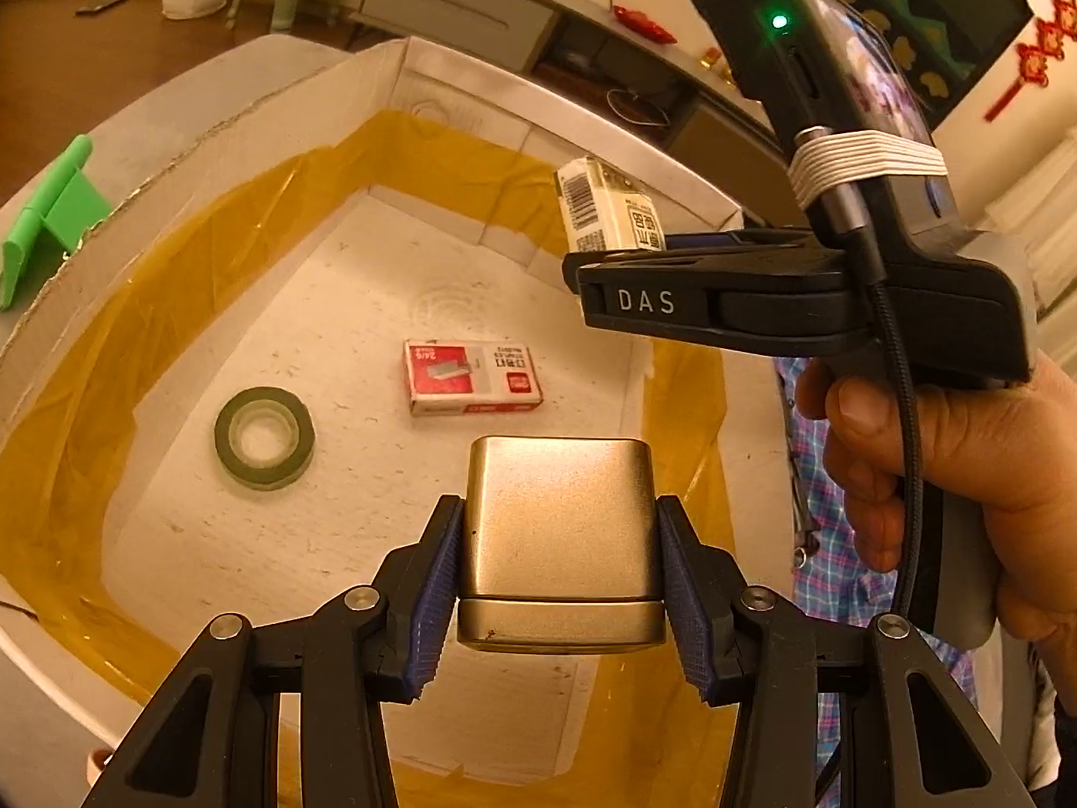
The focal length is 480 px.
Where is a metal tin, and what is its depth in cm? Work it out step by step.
Location: (561, 537)
Edges: (461, 545), (657, 545)
Size in pixels = 657 - 461 = 196 px
Actual size: about 4.5 cm
Depth = focal length * actual size / size in pixels = 480 * 4.5 / 196 = 11.0 cm
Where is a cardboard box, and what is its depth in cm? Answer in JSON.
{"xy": [440, 71], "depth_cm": 22.0}
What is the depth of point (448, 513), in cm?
10.6
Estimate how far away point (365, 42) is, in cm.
129.7
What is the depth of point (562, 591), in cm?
9.8
